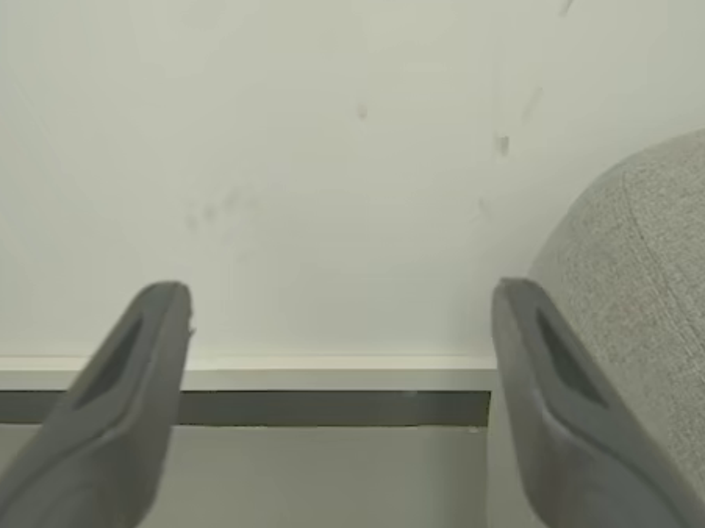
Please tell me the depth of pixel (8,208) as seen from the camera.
51.1 centimetres
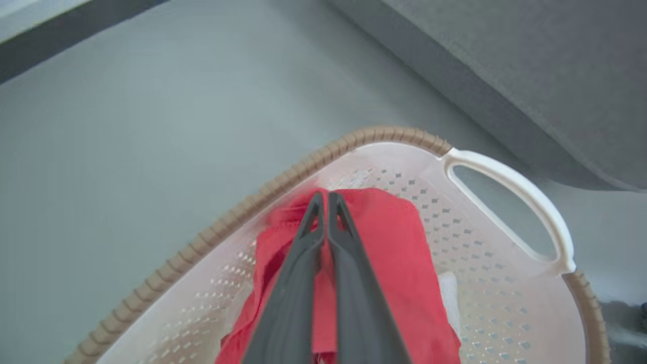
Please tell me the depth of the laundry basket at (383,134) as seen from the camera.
17.4 centimetres
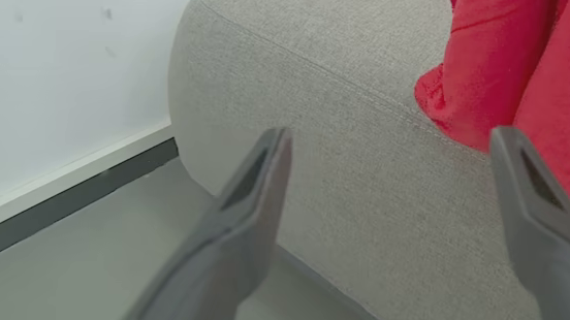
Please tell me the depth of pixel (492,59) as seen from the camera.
24.5 centimetres
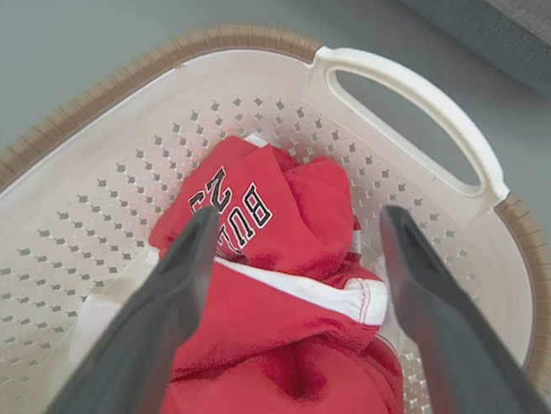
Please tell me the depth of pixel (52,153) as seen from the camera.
19.5 centimetres
